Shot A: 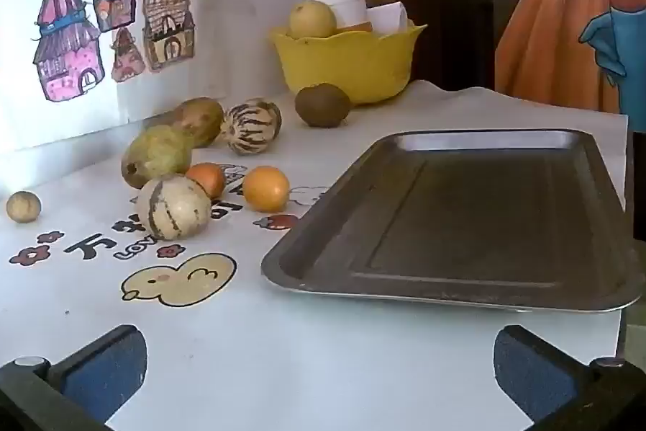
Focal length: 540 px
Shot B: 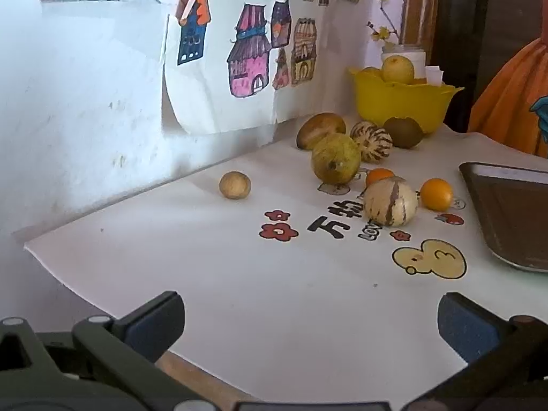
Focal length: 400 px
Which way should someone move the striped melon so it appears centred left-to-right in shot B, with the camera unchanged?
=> Left
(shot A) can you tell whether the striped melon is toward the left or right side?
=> Left
